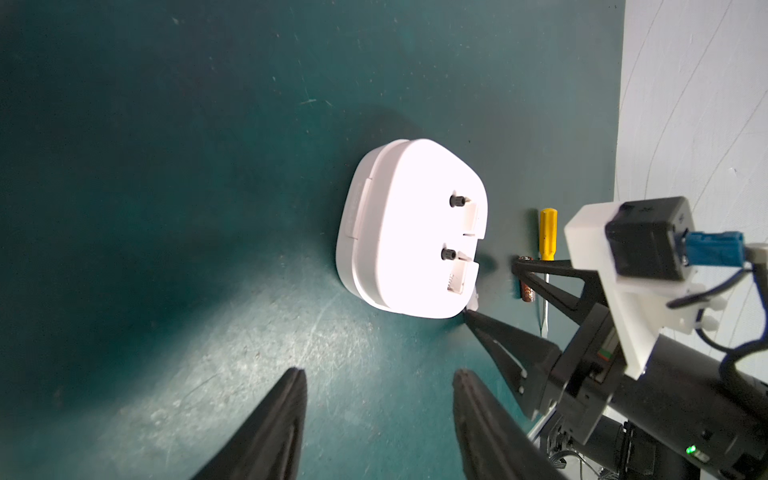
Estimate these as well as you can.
end effector advance needed to reach the yellow-handled screwdriver at (548, 222): 0.224 meters.
L/R of the yellow-handled screwdriver at (548, 222) w.r.t. gripper: Right.
